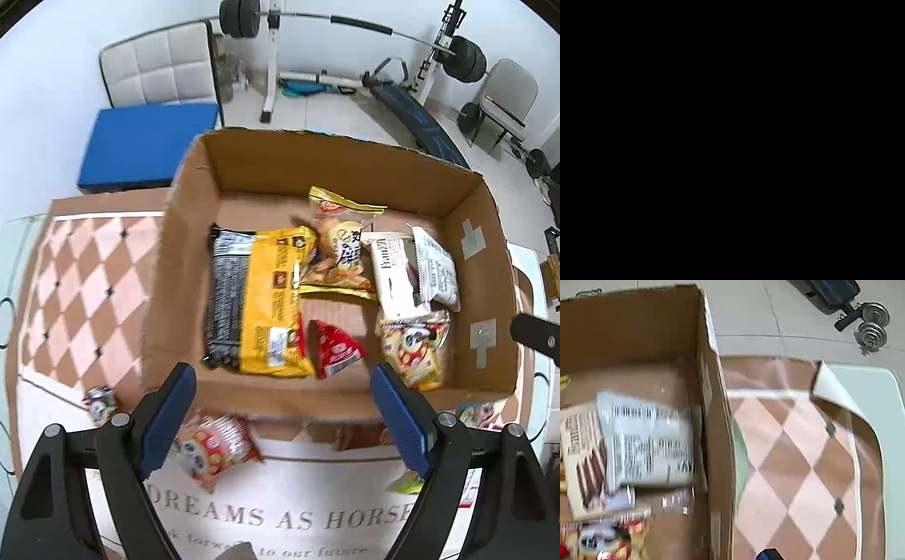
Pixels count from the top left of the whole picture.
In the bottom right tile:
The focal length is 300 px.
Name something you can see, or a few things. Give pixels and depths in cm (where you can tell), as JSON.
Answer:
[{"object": "open cardboard box", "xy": [715, 450]}, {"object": "white pack", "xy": [648, 440], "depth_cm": 23.4}]

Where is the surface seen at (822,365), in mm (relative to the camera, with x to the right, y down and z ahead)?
(102, -62, 322)

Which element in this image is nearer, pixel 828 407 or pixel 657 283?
pixel 828 407

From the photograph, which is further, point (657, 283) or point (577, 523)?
point (657, 283)

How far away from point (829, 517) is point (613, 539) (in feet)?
0.687

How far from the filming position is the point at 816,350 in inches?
48.33

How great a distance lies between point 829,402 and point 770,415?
7.5cm

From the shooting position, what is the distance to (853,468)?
0.306m

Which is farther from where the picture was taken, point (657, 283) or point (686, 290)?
point (657, 283)

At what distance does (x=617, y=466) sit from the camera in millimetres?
218

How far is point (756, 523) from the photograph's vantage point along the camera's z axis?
0.274 meters

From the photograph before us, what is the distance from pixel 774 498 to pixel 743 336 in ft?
3.296

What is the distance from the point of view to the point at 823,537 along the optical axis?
0.915ft

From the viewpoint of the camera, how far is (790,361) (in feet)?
1.092

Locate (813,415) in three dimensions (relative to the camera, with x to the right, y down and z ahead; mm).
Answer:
(89, -7, 319)

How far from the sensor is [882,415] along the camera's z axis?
0.336 metres

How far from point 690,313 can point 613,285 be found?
48.68 inches

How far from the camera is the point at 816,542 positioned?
0.276 meters
